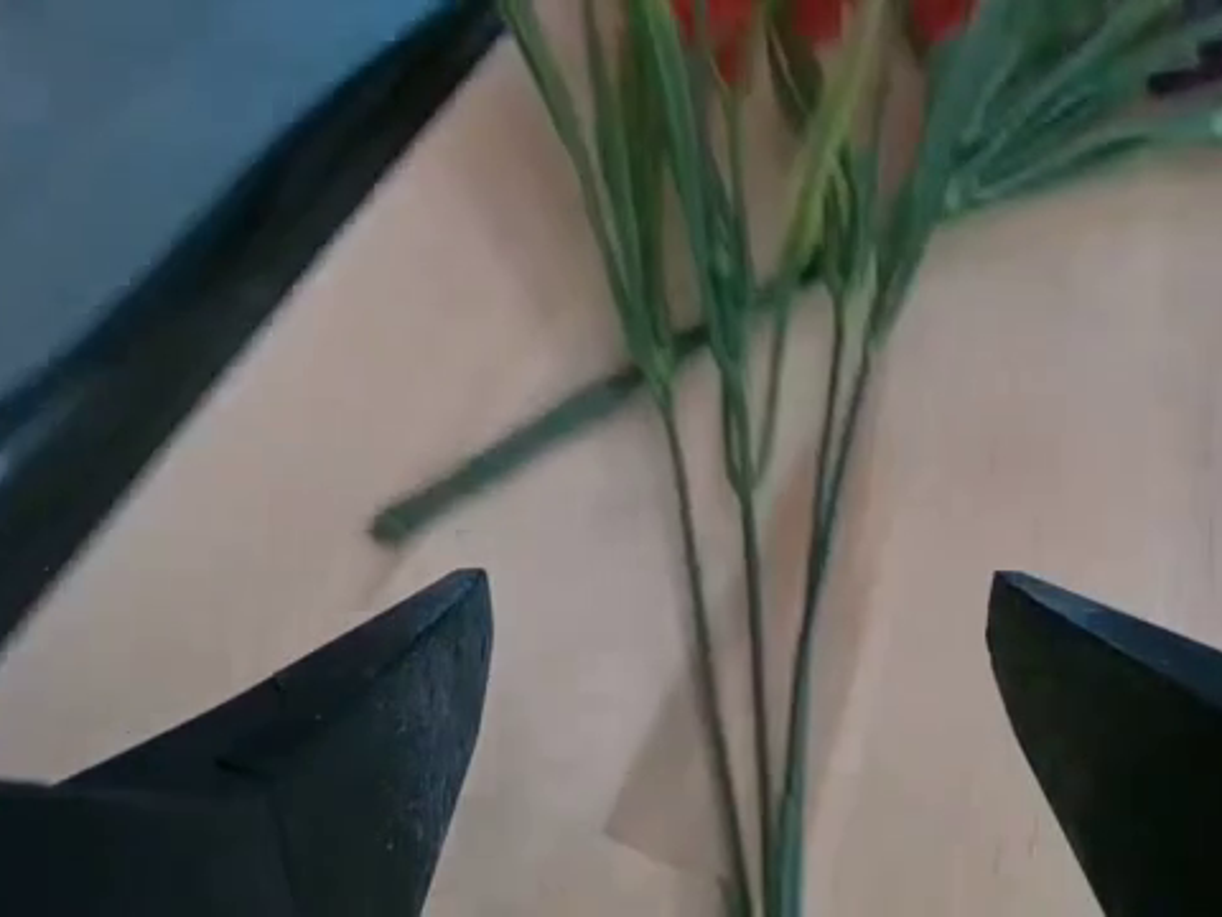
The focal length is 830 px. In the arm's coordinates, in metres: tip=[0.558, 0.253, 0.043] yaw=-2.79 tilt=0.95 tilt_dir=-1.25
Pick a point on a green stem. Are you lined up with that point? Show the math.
Green stem: pixel (668, 408)
Going straight down, the gripper lands at: (720, 692)
Error right in the image ≈ -0.010 m
Error up in the image ≈ 0.058 m
Image right, in the arm's axes = (cos(yaw), sin(yaw)) = (cos(-2.79), sin(-2.79)) = (-0.939, -0.344)
Image up, in the arm's axes = (-sin(yaw), cos(yaw)) = (0.344, -0.939)
Move = error right × image right + error up × image up = -0.010 × (-0.939, -0.344) + 0.058 × (0.344, -0.939) = (0.029, -0.051) m
Goal = tip + move = (0.558, 0.253) + (0.029, -0.051) = (0.587, 0.202) m
Length of the move = √(0.029² + (-0.051)²) = 0.059 m
Lined up (within 0.02 m)? 0.059 ≥ 0.02, so no
